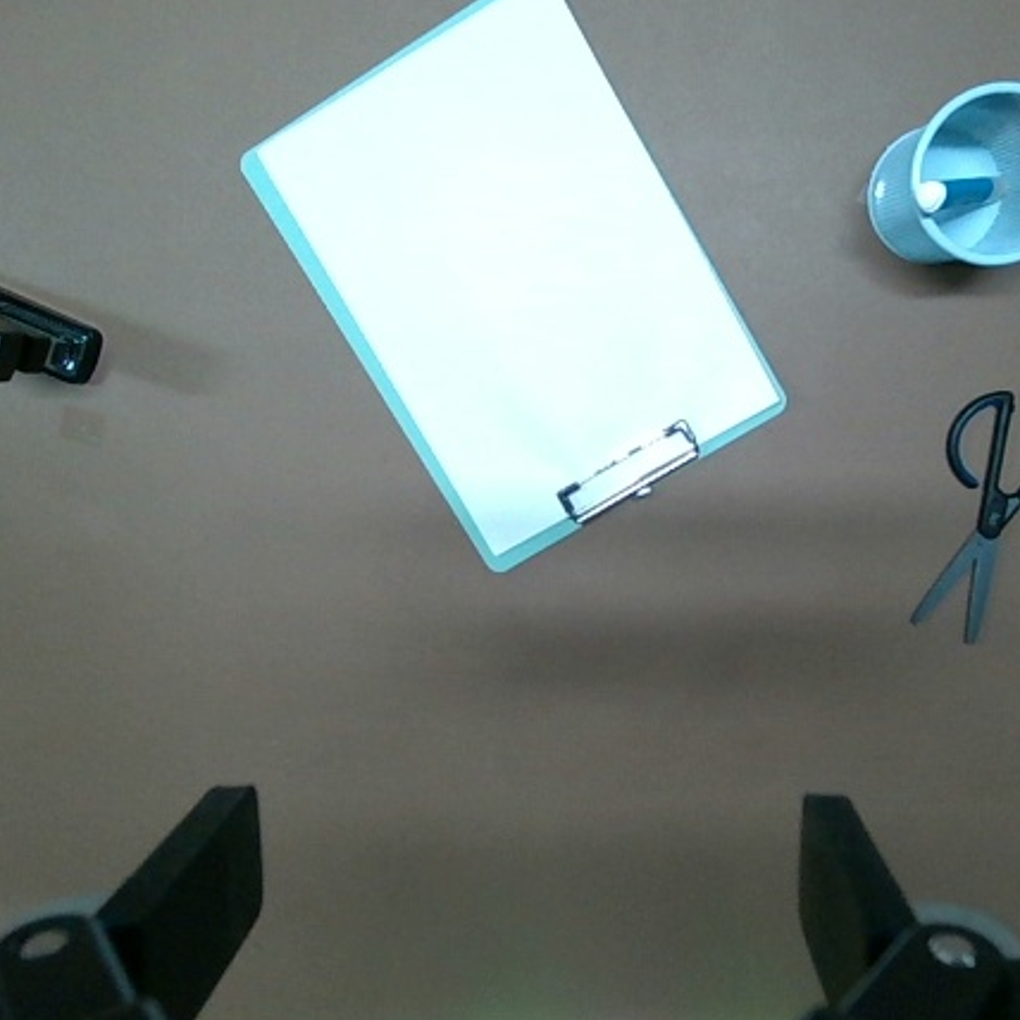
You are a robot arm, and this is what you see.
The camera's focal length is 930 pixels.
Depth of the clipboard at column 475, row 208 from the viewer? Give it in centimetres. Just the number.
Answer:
57.2
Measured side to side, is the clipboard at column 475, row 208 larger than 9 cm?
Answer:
yes
